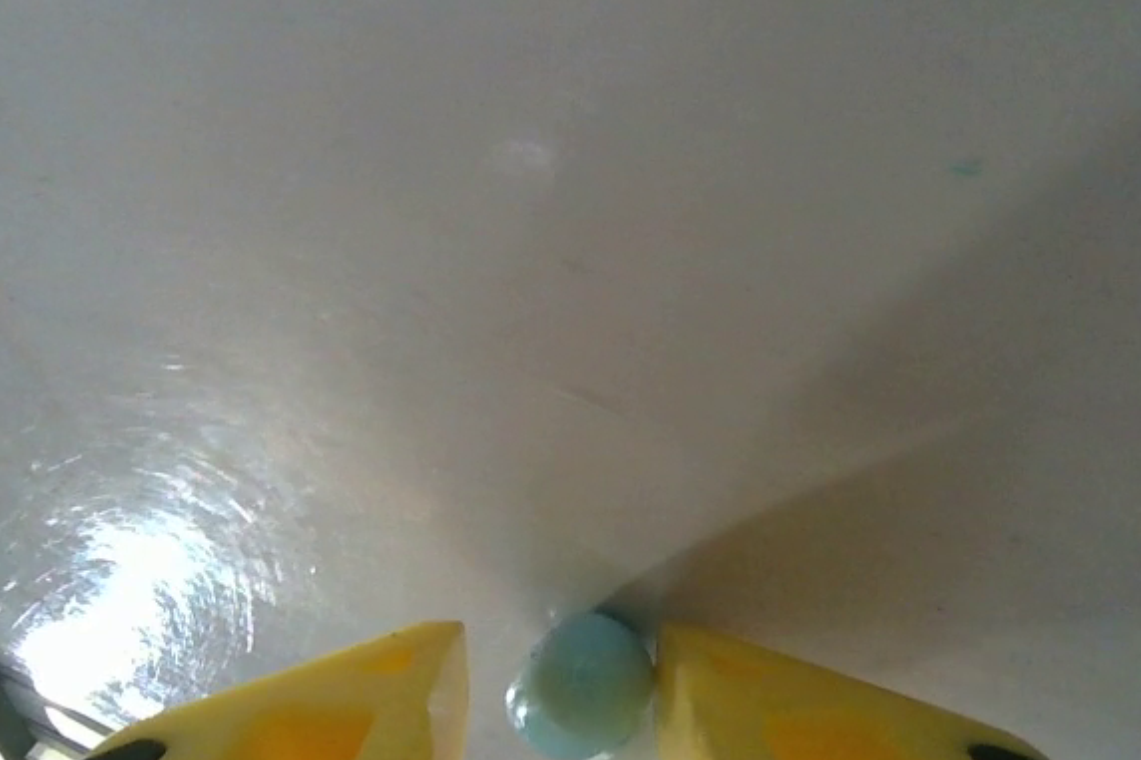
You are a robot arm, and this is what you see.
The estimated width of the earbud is 2 centimeters.
